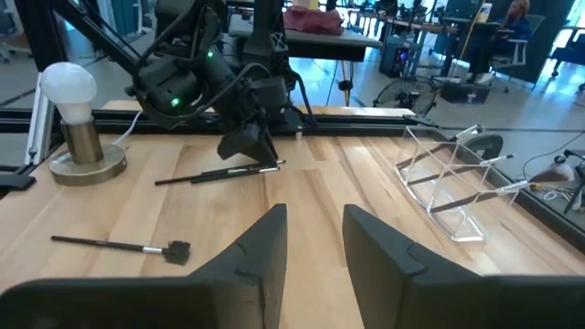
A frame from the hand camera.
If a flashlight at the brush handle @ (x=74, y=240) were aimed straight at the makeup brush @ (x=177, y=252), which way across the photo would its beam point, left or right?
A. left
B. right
B.
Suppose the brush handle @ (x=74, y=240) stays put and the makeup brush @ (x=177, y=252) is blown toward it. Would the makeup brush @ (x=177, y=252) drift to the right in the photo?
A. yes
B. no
B.
